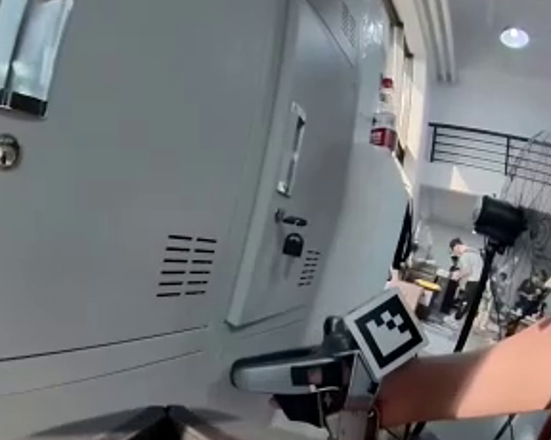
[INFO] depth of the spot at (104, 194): 179 millimeters
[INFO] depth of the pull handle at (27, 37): 119 millimeters
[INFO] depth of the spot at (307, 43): 394 millimeters
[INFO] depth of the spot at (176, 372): 276 millimeters
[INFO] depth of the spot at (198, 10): 231 millimeters
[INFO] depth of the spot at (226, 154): 288 millimeters
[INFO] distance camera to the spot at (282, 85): 353 millimeters
